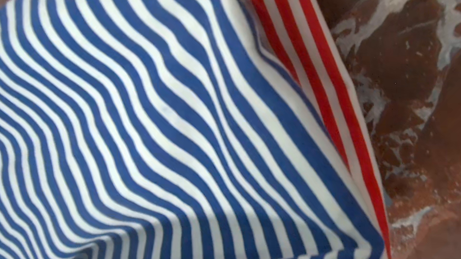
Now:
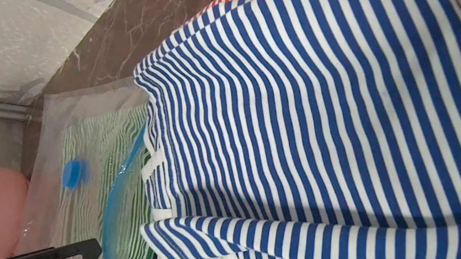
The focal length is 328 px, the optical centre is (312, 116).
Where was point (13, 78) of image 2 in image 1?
out of view
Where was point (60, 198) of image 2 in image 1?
out of view
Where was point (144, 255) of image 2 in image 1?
out of view
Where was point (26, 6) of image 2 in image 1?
out of view
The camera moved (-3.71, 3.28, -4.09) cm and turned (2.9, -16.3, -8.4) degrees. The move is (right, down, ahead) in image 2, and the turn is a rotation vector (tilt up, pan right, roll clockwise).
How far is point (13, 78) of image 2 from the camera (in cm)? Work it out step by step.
Same point in image 1: out of view, so can't triangulate
Depth by eye ≈ 70.8 cm
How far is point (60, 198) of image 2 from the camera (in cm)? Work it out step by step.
Same point in image 1: out of view, so can't triangulate
Depth by eye ≈ 54.3 cm
